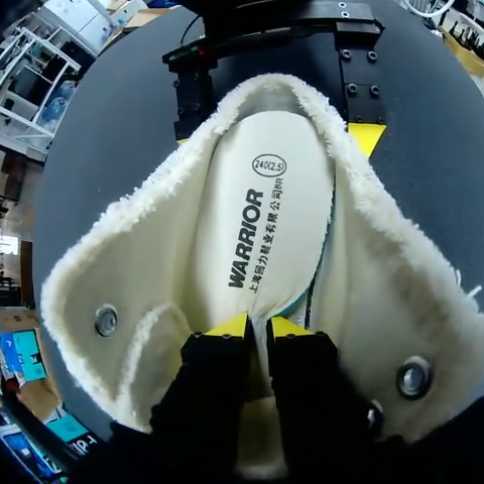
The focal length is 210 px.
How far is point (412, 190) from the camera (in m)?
0.11
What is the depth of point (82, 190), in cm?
17.8
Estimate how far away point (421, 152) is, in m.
0.11
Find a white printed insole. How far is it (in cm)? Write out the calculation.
Location: (265, 207)
Endpoints: (200, 210), (325, 234)
Apparent span = sqrt((325 - 200)^2 + (234 - 210)^2) = 127 px
Physical span ≈ 6.1 cm
Depth = focal length * physical span / apparent span = 210 * 6.1 / 127 = 10.1 cm
